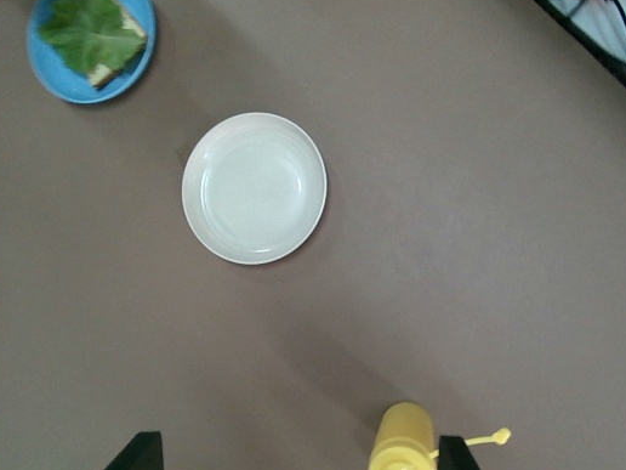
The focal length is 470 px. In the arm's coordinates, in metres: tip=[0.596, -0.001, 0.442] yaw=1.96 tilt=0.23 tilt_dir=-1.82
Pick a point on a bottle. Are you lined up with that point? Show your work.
Bottle: at (400, 458)
Spot straight below the gripper: (387, 328)
Error right in the picture ≈ 0.023 m
Error up in the picture ≈ -0.105 m
Picture right, in the arm's axes = (cos(yaw), sin(yaw)) = (cos(1.96), sin(1.96)) = (-0.379, 0.925)
Picture up, in the arm's axes = (-sin(yaw), cos(yaw)) = (-0.925, -0.379)
Move = error right × picture right + error up × picture up = 0.023 × (-0.379, 0.925) + (-0.105) × (-0.925, -0.379) = (0.088, 0.061) m
Target = tip + move = (0.596, -0.001) + (0.088, 0.061) = (0.684, 0.060) m
Distance to move = √(0.088² + 0.061²) = 0.107 m
Lined up (within 0.02 m)? 0.107 ≥ 0.02, so no
